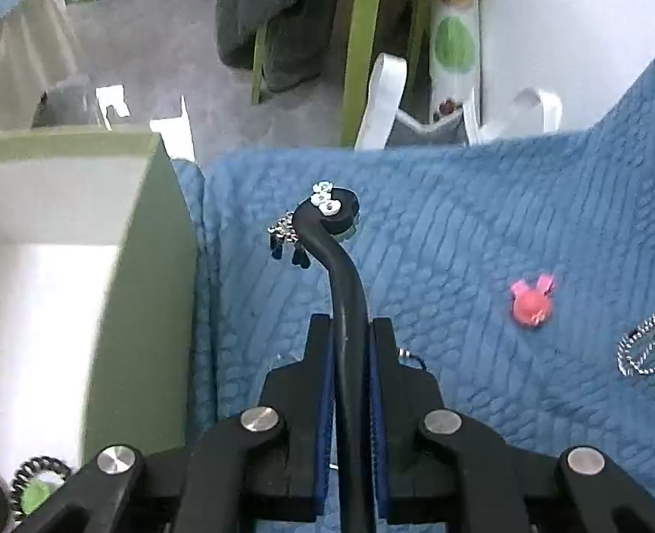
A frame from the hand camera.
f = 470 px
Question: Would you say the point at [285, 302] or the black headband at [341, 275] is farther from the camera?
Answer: The point at [285, 302].

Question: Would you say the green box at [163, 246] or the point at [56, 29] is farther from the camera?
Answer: The point at [56, 29].

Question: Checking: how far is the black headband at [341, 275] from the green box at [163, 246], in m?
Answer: ~0.127 m.

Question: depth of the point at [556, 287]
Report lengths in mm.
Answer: ~325 mm.

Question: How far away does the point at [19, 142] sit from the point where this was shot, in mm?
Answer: ~208 mm.

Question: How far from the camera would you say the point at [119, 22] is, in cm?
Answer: ~108.9 cm.

